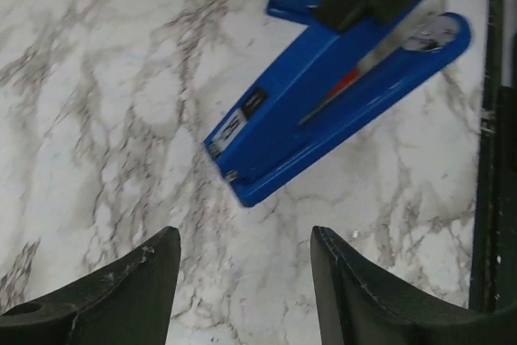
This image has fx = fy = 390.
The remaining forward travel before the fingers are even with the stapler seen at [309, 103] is 0.064 m.
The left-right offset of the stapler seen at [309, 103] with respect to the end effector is 0.028 m to the right.
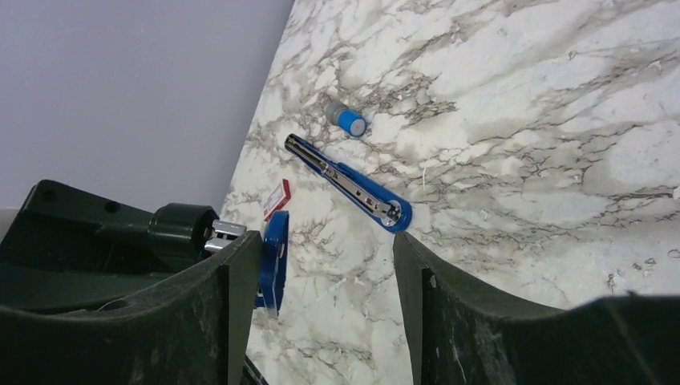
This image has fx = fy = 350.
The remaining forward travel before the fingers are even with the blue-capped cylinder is 0.292 m.
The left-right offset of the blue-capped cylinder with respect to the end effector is 0.005 m to the right.
